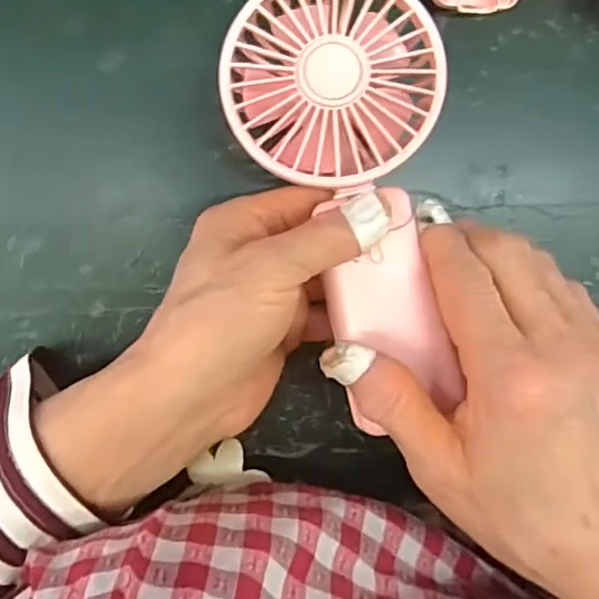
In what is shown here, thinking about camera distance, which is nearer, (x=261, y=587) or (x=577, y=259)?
(x=261, y=587)

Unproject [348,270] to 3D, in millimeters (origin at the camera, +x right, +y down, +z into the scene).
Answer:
(19, -13, 253)

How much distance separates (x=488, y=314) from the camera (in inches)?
8.56

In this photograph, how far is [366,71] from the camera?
0.236 m

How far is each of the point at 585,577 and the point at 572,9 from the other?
0.247 m

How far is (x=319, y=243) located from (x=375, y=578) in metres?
0.119

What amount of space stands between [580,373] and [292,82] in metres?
0.145

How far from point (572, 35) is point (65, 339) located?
282 millimetres

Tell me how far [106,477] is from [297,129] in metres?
0.146

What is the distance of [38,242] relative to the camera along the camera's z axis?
0.272 metres

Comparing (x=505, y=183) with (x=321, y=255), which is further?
(x=505, y=183)

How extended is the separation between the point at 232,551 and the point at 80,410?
6.9 centimetres

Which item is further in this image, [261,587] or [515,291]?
[515,291]

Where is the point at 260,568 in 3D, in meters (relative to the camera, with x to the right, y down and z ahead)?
(-0.013, 0.082, 0.208)

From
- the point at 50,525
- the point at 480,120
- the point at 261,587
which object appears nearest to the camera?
the point at 261,587

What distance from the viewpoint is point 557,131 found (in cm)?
30.7

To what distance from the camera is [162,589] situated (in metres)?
0.192

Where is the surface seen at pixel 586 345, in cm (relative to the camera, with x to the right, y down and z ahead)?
(9.7, 1.4, 22.3)

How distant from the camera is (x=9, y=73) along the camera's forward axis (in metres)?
0.257

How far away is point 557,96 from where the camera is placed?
30.4 cm

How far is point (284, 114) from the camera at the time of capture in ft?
0.788

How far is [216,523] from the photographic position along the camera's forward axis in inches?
8.71

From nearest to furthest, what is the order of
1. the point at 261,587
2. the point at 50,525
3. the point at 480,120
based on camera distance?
the point at 261,587
the point at 50,525
the point at 480,120
